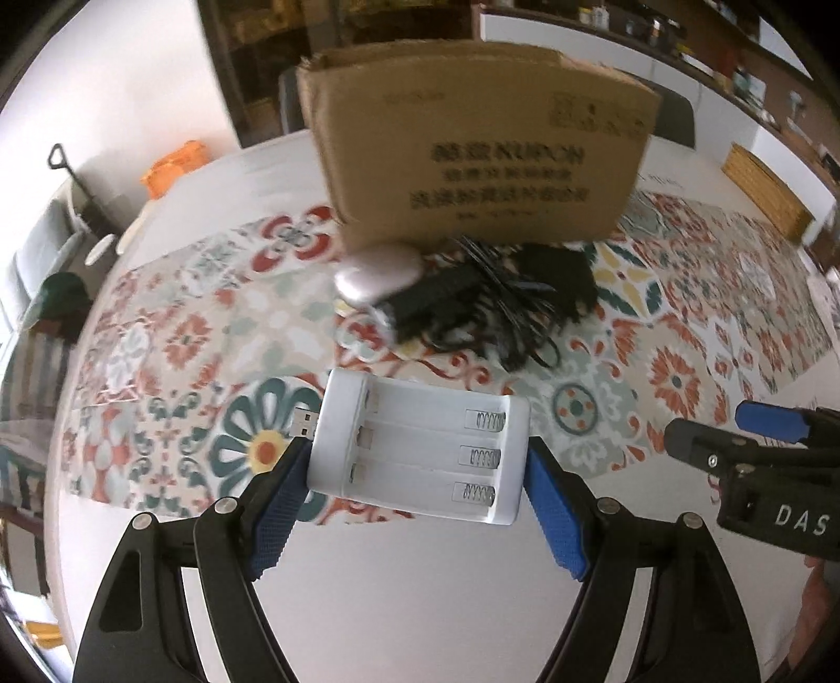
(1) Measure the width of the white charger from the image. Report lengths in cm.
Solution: 4.5 cm
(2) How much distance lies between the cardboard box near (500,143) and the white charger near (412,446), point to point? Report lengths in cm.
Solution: 17.4 cm
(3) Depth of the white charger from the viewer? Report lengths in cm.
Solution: 10.8 cm
